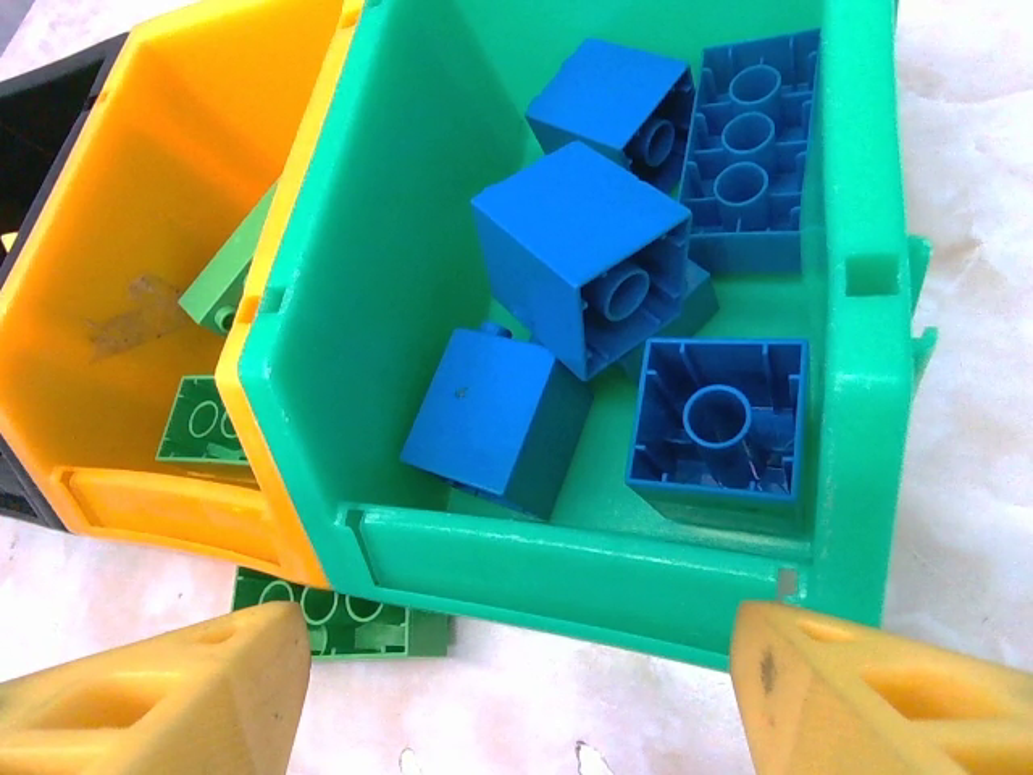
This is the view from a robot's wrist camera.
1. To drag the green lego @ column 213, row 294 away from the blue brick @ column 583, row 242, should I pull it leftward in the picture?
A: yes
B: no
A: yes
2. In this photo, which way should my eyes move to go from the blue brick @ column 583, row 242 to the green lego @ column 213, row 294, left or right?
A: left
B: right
A: left
